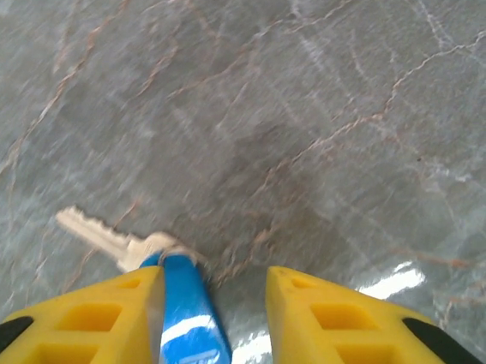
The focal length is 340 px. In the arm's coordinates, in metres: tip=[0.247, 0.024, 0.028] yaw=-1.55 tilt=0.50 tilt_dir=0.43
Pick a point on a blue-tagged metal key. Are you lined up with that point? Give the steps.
Blue-tagged metal key: pixel (177, 283)
Where the gripper would land: (227, 261)
Error right in the image ≈ -0.015 m
Error up in the image ≈ -0.007 m
Image right, in the arm's axes = (cos(yaw), sin(yaw)) = (cos(-1.55), sin(-1.55)) = (0.021, -1.000)
Image up, in the arm's axes = (-sin(yaw), cos(yaw)) = (1.000, 0.021)
Move = error right × image right + error up × image up = -0.015 × (0.021, -1.000) + (-0.007) × (1.000, 0.021) = (-0.007, 0.015) m
Goal = tip + move = (0.247, 0.024) + (-0.007, 0.015) = (0.240, 0.039) m
Distance to move = √((-0.007)² + 0.015²) = 0.017 m
Lined up (within 0.02 m)? 0.017 < 0.02, so yes
